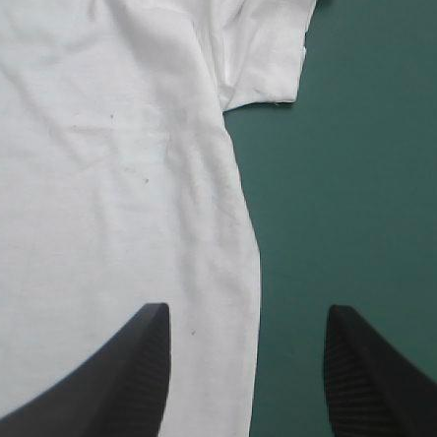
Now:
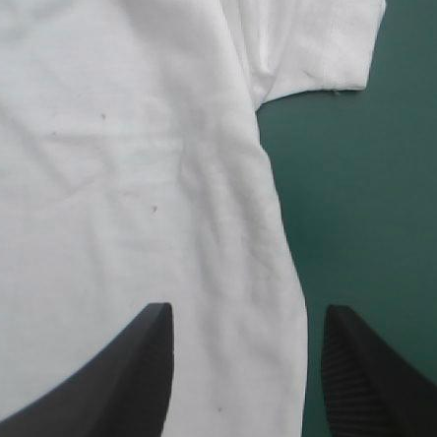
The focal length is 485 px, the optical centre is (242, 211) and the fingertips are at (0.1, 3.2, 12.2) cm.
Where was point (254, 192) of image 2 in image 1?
[221, 161]
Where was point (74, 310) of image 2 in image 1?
[80, 256]
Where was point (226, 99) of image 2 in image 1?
[202, 100]
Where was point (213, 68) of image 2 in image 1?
[192, 80]
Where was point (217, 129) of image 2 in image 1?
[195, 120]
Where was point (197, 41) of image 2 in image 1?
[182, 65]
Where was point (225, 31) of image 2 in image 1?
[202, 58]
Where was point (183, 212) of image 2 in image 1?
[168, 183]
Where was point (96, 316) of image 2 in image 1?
[98, 260]
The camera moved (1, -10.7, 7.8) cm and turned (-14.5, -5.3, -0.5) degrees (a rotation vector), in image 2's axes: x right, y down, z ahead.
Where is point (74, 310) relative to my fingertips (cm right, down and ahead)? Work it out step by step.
Same point in image 1: (80, 256)
Lens distortion: small
Without the rotation = (80, 256) rotated by (14.5, 5.3, 0.5) degrees = (128, 132)
Disparity in y = 132 - 310 = -178 px
Pixels from centre = 132 - 211 = -79 px
Depth = (focal length * move down - pixels from centre * move ahead) / disparity = (485 * (-10.7) - (-79) * 7.8) / (-178) = (-5189.5 - (-616.2)) / (-178) = -4573.3 / (-178) = 25.7 cm
Right of the camera = (x - centre x) * depth / focal length = (74 - 242) * 25.7 / 485 = -8.9 cm
Down from the camera = (y - centre y) * depth / focal length = (310 - 211) * 25.7 / 485 = 5.2 cm
From the fingertips = (right, down, depth) - fingertips = (-8.9, 5.2, 25.7) - (0.1, 3.2, 12.2) = (-9.0, 2.0, 13.5) cm
Is that point where the fingertips would close? no
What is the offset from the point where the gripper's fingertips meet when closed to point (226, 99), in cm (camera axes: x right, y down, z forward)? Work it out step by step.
Same point in image 1: (202, 100)
Lens distortion: small
Without the rotation = (202, 100) rotated by (14.5, 5.3, 0.5) degrees = (247, -40)
Disparity in y = -40 - 99 = -139 px
Pixels from centre = -40 - 211 = -251 px
Depth = (focal length * move down - pixels from centre * move ahead) / disparity = (485 * (-10.7) - (-251) * 7.8) / (-139) = (-5189.5 - (-1957.8)) / (-139) = -3231.7 / (-139) = 23.2 cm
Right of the camera = (x - centre x) * depth / focal length = (226 - 242) * 23.2 / 485 = -0.8 cm
Down from the camera = (y - centre y) * depth / focal length = (99 - 211) * 23.2 / 485 = -5.4 cm
From the fingertips = (right, down, depth) - fingertips = (-0.8, -5.4, 23.2) - (0.1, 3.2, 12.2) = (-0.9, -8.6, 11.0) cm
Is that point where the fingertips would close? no
